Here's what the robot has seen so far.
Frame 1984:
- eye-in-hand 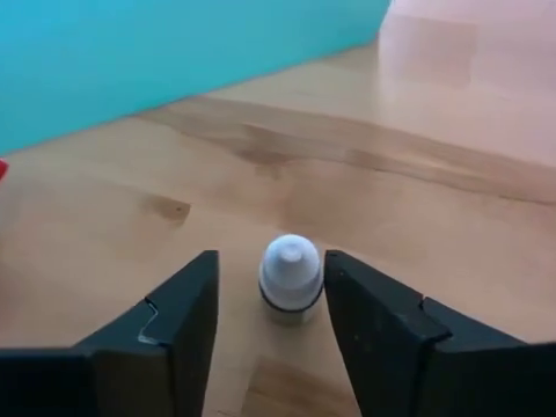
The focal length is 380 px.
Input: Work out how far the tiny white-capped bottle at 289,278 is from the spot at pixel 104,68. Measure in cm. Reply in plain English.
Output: The actual distance between the tiny white-capped bottle at 289,278 and the spot at pixel 104,68 is close to 11.0 cm.
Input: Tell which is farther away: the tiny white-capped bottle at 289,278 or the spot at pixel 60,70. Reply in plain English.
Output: Of the two, the tiny white-capped bottle at 289,278 and the spot at pixel 60,70, the farther is the spot at pixel 60,70.
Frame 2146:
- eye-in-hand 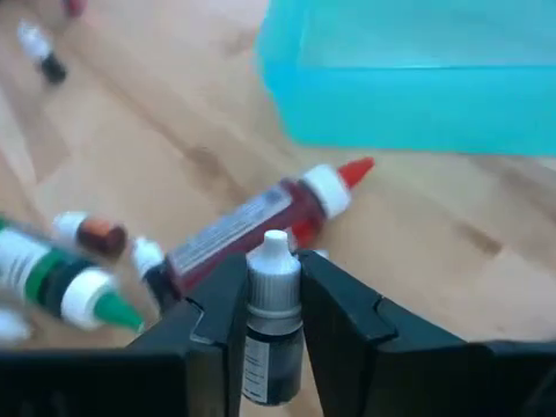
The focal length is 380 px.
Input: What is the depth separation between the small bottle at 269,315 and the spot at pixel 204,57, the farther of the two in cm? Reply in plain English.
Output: Subtracting the depth of the small bottle at 269,315 from that of the spot at pixel 204,57 gives 20.0 cm.
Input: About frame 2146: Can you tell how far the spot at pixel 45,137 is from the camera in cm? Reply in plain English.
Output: The spot at pixel 45,137 has a depth from the camera of 27.7 cm.
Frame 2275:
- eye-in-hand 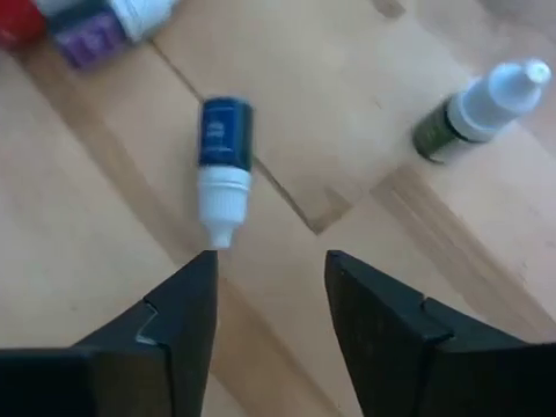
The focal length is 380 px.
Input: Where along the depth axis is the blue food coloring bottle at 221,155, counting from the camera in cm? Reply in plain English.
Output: The blue food coloring bottle at 221,155 has a depth from the camera of 11.8 cm.
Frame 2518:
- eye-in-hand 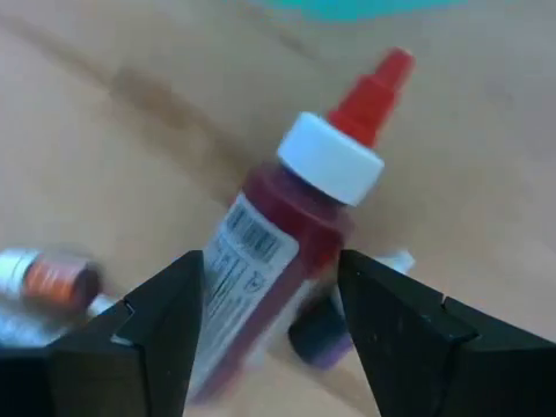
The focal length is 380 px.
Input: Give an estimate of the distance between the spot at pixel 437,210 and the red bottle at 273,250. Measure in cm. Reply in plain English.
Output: Measured in 3D, the distance from the spot at pixel 437,210 to the red bottle at 273,250 is 6.6 cm.
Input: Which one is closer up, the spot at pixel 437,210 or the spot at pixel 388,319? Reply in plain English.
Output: Measured from the camera, the closer of the spot at pixel 437,210 and the spot at pixel 388,319 is the spot at pixel 388,319.
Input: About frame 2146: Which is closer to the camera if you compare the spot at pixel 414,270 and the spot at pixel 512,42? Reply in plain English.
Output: Of the spot at pixel 414,270 and the spot at pixel 512,42, the lower depth value goes to the spot at pixel 414,270.
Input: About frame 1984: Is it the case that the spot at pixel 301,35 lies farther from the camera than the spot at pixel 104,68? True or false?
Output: True.
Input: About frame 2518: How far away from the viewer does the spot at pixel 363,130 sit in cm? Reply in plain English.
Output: The camera depth at the spot at pixel 363,130 is 8.3 cm.
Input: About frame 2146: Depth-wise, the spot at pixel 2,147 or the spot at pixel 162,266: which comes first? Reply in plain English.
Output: The nearer to the camera, of the spot at pixel 2,147 and the spot at pixel 162,266, is the spot at pixel 162,266.
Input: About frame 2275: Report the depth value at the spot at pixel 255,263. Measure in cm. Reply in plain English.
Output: The photo places the spot at pixel 255,263 at a depth of 13.1 cm.
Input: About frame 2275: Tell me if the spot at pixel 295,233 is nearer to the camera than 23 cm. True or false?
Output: True.
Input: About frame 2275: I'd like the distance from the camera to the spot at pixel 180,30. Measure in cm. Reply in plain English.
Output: The range from the camera to the spot at pixel 180,30 is 14.3 cm.
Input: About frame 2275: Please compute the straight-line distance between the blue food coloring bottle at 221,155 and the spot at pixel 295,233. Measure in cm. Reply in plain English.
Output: In the real scene, the blue food coloring bottle at 221,155 and the spot at pixel 295,233 are separated by 3.8 cm, point to point.
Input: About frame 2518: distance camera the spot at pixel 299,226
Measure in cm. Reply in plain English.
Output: The range from the camera to the spot at pixel 299,226 is 8.4 cm.
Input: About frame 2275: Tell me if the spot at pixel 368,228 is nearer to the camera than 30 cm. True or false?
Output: True.
